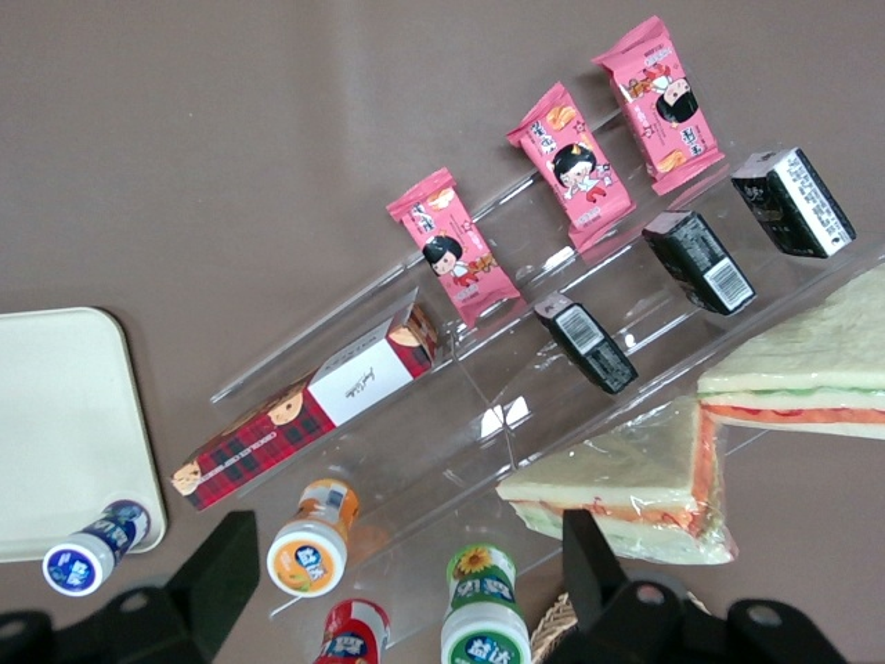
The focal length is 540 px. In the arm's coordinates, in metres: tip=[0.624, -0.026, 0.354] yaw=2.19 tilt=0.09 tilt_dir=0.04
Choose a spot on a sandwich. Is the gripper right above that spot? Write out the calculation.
Sandwich: pixel (629, 484)
Spot straight below the gripper: (458, 311)
Error right in the picture ~ 0.104 m
Error up in the picture ~ -0.064 m
Picture right, in the arm's axes = (cos(yaw), sin(yaw)) = (cos(2.19), sin(2.19)) = (-0.580, 0.814)
Picture up, in the arm's axes = (-sin(yaw), cos(yaw)) = (-0.814, -0.580)
Move = error right * picture right + error up * picture up = 0.104 * (-0.580, 0.814) + (-0.064) * (-0.814, -0.580) = (-0.008, 0.122) m
Goal = tip + move = (0.624, -0.026) + (-0.008, 0.122) = (0.616, 0.096) m
Distance to move = sqrt((-0.008)**2 + 0.122**2) = 0.122 m
Lined up (within 0.02 m)? 0.122 >= 0.02, so no
